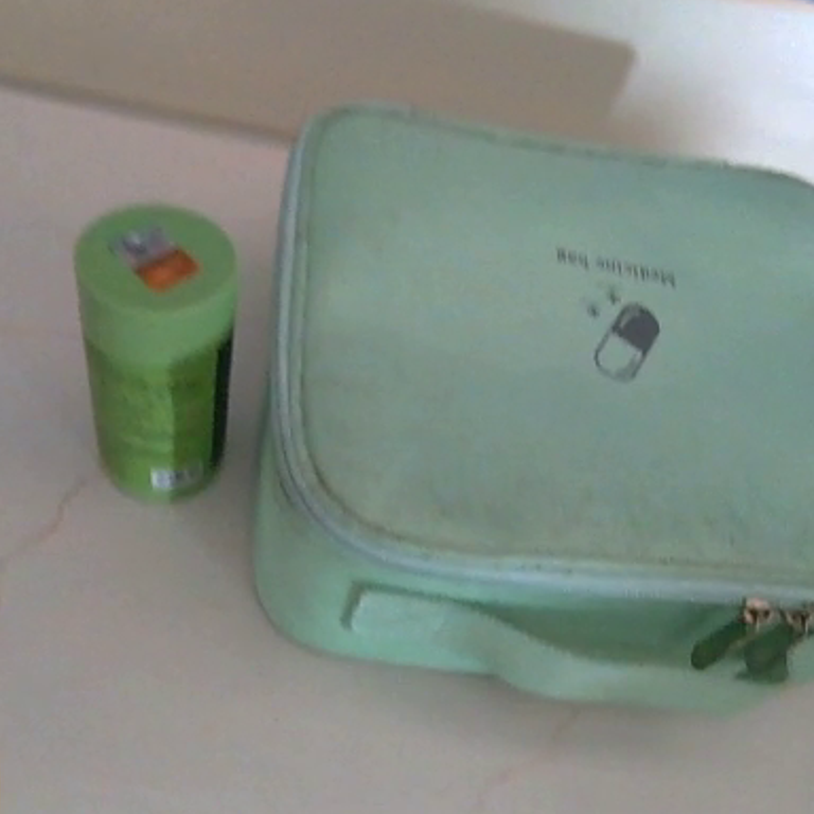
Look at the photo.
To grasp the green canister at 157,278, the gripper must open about 4.4 centimetres.
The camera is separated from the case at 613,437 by 27.6 centimetres.
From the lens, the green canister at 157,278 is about 25.1 centimetres away.
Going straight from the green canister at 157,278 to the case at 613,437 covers 15.4 centimetres.
